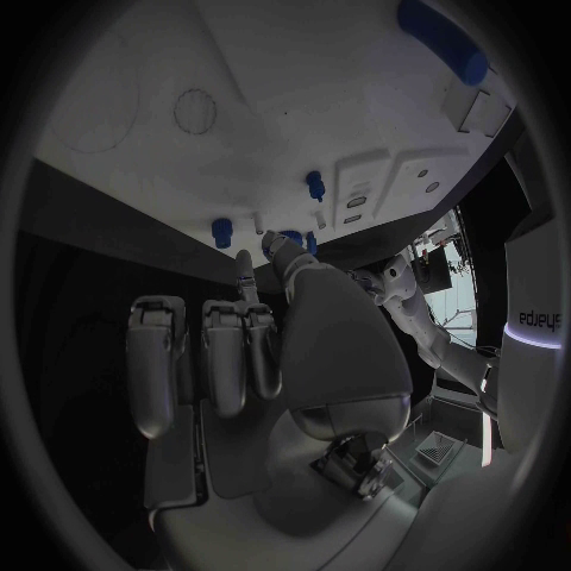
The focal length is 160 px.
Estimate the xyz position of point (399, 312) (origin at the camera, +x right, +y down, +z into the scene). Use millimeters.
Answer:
(323, 61, 367)

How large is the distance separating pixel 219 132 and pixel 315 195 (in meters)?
0.085

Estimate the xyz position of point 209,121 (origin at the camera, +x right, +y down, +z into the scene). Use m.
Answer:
(-0.040, -0.072, 0.066)

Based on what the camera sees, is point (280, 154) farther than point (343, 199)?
No

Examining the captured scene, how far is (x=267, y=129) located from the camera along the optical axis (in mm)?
80

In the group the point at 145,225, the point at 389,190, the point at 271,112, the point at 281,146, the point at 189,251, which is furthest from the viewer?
the point at 189,251

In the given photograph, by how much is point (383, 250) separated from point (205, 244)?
1.683 ft

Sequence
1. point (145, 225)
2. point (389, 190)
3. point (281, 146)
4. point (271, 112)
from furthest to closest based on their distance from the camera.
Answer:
point (389, 190)
point (145, 225)
point (281, 146)
point (271, 112)

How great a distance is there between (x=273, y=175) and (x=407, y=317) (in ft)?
1.473

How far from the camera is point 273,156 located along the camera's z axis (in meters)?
0.101

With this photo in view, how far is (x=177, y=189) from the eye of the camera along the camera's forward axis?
3.89 inches

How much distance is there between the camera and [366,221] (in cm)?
22.9

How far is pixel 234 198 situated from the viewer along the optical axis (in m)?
0.129

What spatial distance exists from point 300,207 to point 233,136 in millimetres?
103

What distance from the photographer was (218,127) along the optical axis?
7.1 cm

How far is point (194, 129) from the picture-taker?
6.6cm

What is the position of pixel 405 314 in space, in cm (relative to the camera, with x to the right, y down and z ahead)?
(33.7, 6.6, 35.7)

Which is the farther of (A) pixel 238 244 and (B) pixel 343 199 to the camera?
(A) pixel 238 244

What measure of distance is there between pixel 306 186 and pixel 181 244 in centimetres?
15.1

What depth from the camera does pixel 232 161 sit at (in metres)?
0.095

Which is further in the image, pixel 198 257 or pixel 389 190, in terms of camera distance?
pixel 198 257

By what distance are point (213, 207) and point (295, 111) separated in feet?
0.313

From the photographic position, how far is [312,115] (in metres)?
0.076
